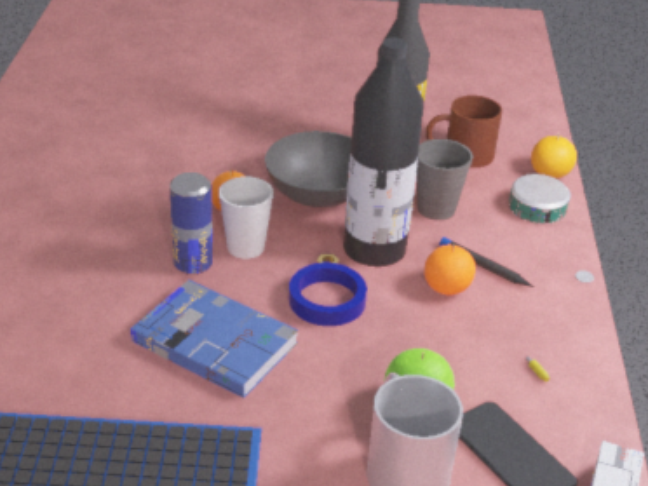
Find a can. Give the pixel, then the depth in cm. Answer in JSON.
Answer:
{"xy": [192, 222], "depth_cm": 134.2}

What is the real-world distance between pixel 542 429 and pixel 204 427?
385 millimetres

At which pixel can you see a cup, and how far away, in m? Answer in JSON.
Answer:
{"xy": [441, 183], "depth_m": 1.476}

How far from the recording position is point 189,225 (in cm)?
134.5

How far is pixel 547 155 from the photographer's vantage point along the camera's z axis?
158.7 centimetres

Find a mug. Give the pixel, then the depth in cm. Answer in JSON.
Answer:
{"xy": [411, 459], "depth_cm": 105.9}

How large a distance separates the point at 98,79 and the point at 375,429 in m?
0.983

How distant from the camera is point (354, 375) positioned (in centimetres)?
126.2

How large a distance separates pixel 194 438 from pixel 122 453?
79 millimetres

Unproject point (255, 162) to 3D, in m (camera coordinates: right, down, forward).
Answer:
(-0.106, -0.124, 1.625)

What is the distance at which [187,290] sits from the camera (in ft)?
4.396

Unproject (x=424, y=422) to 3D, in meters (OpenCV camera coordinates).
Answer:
(0.109, 0.195, 1.147)

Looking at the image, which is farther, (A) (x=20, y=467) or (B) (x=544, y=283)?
(B) (x=544, y=283)

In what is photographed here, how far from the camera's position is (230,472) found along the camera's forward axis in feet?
3.655

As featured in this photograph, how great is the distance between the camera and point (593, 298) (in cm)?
140.0

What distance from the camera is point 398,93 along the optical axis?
1.288 m

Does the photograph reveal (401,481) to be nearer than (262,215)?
Yes

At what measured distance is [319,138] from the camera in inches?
62.98

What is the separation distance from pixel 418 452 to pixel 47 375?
1.522 feet
